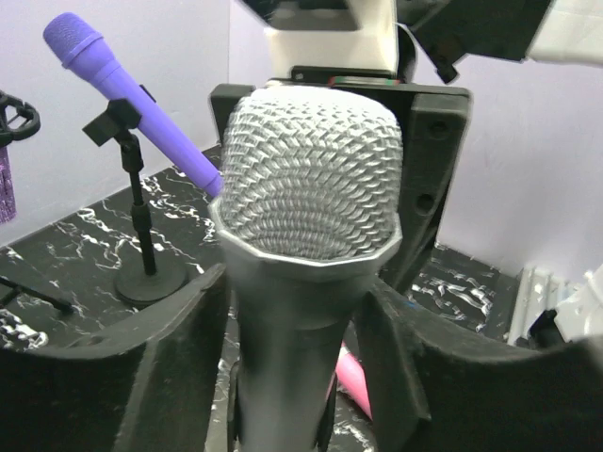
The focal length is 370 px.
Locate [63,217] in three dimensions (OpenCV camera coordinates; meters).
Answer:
(-0.419, -0.020, 0.663)

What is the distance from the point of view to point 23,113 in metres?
0.357

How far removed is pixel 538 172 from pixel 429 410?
0.663 meters

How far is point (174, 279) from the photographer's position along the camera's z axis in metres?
0.564

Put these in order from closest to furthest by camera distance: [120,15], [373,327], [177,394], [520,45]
[177,394], [373,327], [520,45], [120,15]

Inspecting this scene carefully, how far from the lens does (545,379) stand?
0.134 feet

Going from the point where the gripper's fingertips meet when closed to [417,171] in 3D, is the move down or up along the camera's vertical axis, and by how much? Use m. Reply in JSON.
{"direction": "up", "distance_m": 0.042}

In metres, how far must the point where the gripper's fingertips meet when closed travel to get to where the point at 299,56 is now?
0.100

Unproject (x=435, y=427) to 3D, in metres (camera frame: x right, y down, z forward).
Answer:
(0.026, 0.037, 0.068)

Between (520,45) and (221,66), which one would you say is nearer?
(520,45)

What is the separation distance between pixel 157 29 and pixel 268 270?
2.407 feet

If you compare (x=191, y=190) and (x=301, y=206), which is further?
(x=191, y=190)

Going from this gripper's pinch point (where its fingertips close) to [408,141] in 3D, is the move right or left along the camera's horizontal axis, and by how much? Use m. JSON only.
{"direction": "right", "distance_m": 0.048}

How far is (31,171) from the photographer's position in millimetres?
592

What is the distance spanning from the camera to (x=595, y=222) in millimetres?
600

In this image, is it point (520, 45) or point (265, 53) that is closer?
point (520, 45)

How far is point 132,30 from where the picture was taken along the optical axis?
0.632 meters

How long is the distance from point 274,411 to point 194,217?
0.615 m

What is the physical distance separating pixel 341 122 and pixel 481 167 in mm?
643

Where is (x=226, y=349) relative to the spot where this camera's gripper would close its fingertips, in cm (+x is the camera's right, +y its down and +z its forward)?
(-9.0, 14.5, 34.8)

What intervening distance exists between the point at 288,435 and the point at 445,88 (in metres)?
0.147

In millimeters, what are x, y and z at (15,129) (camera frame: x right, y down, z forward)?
(-252, -90, 329)

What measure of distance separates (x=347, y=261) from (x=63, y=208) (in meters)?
0.713

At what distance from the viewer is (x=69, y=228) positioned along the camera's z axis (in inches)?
25.33

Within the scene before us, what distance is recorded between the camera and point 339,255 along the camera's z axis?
3.64 inches

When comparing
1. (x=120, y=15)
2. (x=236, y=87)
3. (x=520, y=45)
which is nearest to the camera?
(x=236, y=87)

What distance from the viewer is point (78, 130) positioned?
0.629 m
